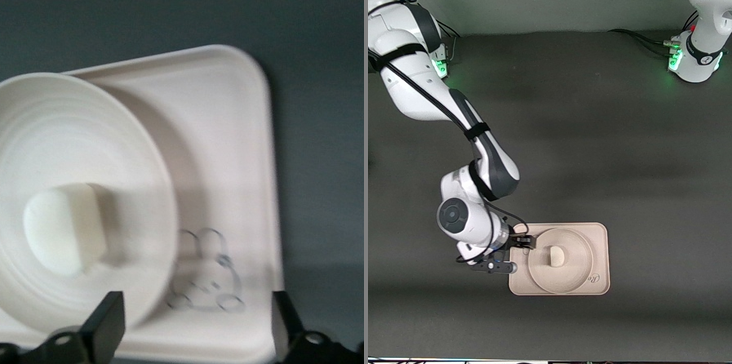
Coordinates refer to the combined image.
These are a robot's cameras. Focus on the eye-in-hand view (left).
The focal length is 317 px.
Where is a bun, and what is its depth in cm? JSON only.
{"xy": [67, 227], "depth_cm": 22.6}
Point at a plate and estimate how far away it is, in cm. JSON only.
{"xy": [23, 129], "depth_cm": 25.1}
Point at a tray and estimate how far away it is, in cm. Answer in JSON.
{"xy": [226, 121], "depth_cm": 21.3}
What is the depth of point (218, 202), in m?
0.22
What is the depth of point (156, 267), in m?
0.24
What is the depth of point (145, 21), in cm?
22.2
